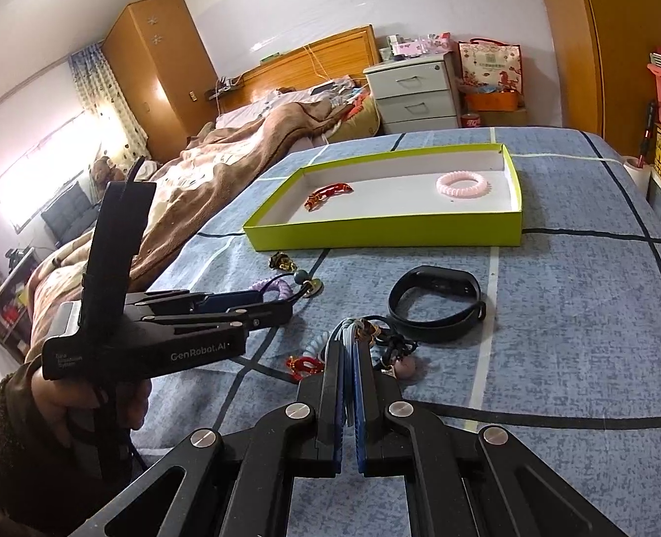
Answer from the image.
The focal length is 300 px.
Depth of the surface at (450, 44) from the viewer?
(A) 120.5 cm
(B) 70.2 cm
A
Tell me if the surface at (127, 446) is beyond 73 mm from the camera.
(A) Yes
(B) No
A
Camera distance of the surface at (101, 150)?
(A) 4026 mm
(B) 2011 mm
B
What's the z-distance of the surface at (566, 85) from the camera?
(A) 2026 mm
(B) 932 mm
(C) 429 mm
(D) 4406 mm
B
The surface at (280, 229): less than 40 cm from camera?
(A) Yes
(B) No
A
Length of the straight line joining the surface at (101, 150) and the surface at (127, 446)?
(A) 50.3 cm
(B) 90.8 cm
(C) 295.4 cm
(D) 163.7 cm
C
